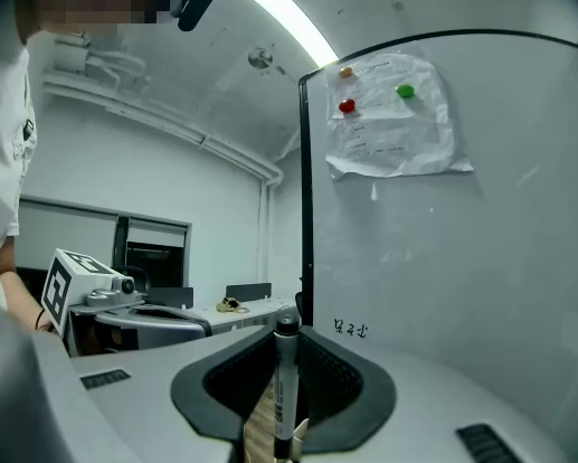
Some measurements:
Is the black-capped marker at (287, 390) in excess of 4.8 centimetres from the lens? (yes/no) Yes.
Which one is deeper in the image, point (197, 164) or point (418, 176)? Point (197, 164).
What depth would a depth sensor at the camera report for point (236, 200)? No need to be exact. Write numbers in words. Two hundred sixty-one centimetres.
